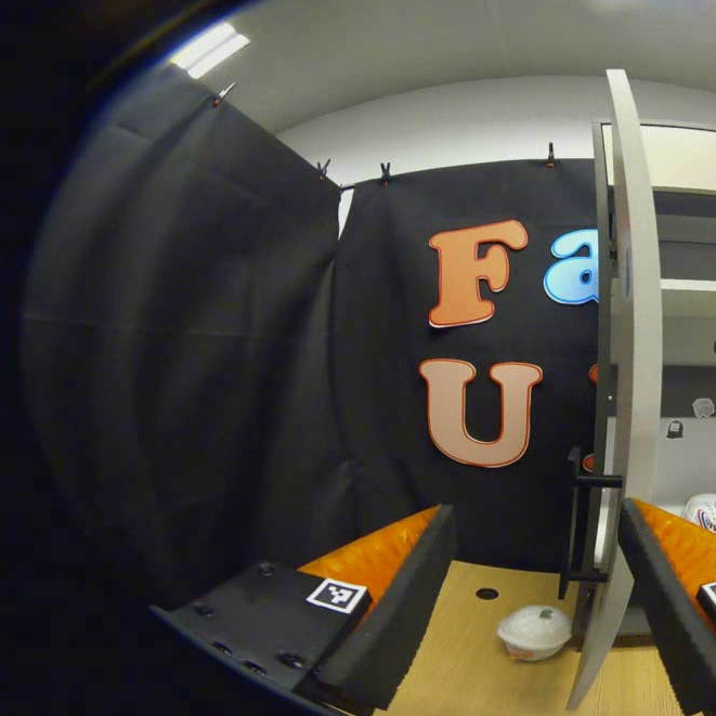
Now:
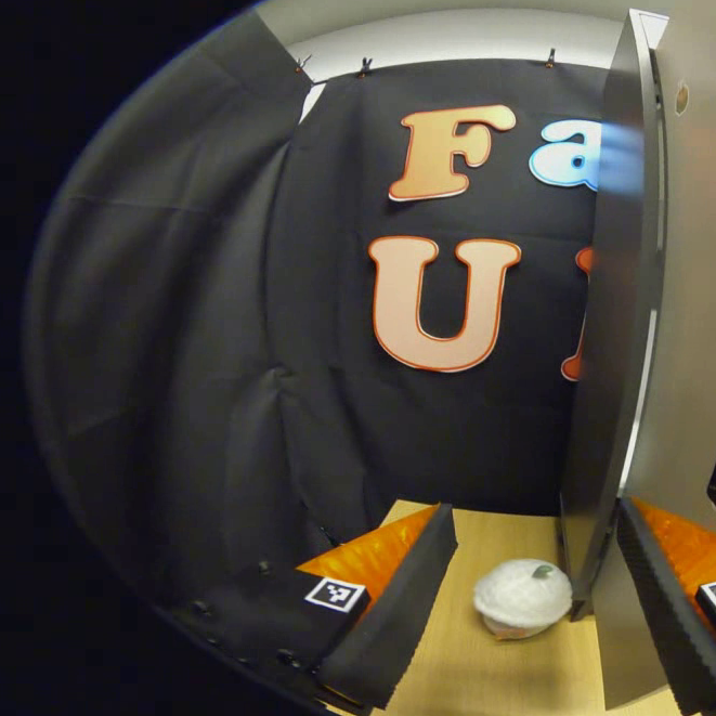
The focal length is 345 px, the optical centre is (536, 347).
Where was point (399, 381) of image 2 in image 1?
[452, 471]
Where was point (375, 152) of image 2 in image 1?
[410, 268]
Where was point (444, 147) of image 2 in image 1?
[470, 272]
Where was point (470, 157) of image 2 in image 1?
[493, 282]
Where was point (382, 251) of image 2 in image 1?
[430, 371]
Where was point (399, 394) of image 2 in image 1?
[453, 480]
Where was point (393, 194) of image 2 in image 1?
[433, 321]
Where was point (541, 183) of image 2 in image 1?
[555, 303]
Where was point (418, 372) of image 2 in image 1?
[468, 466]
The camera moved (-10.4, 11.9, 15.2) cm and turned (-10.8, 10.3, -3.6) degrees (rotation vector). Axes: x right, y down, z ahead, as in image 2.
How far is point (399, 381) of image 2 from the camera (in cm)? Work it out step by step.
Same point in image 1: (452, 471)
Lens distortion: too large to triangulate
Estimated depth ≈ 72.9 cm
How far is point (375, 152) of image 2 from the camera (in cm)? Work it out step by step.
Same point in image 1: (410, 268)
Lens distortion: too large to triangulate
Estimated depth ≈ 65.1 cm
